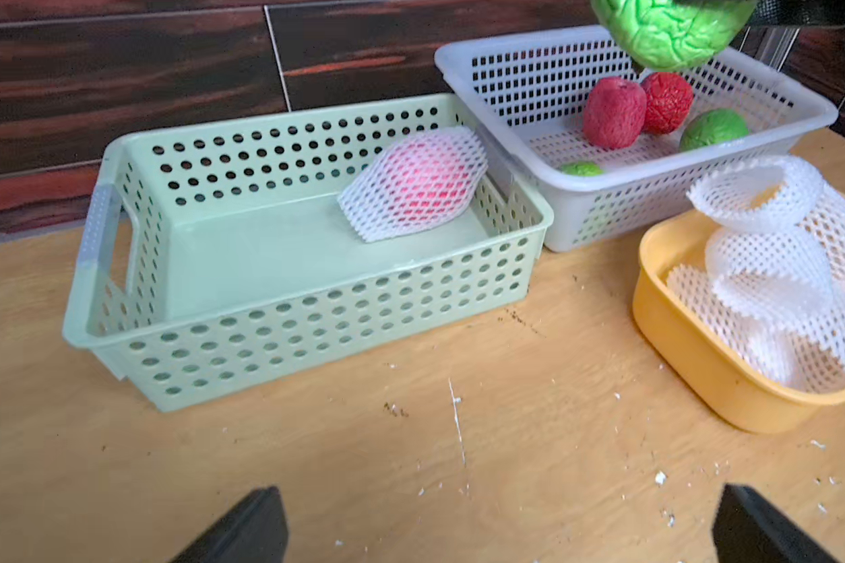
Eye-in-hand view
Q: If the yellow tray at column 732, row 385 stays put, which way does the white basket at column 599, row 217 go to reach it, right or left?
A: right
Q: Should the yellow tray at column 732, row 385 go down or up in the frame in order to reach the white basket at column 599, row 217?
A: up
